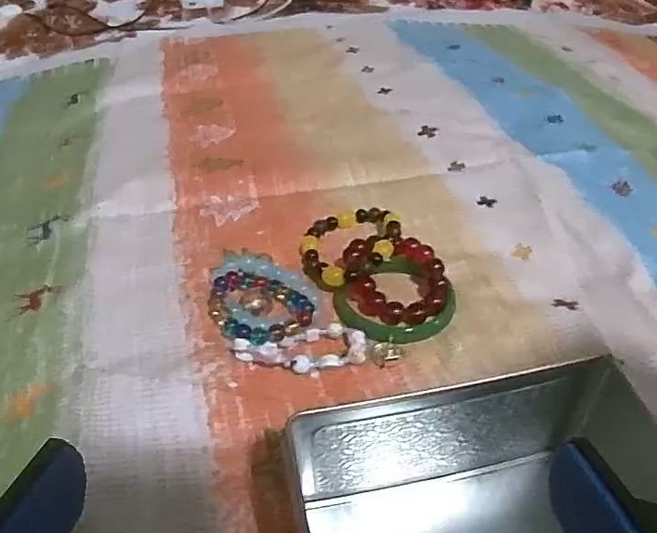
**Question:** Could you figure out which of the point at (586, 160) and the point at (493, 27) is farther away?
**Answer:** The point at (493, 27) is farther.

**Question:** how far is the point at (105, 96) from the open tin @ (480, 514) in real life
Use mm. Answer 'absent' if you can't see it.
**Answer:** Roughly 561 mm in a straight line.

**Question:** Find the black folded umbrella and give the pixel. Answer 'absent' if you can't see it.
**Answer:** absent

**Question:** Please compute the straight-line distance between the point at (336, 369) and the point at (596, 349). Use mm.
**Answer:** My estimate is 153 mm.

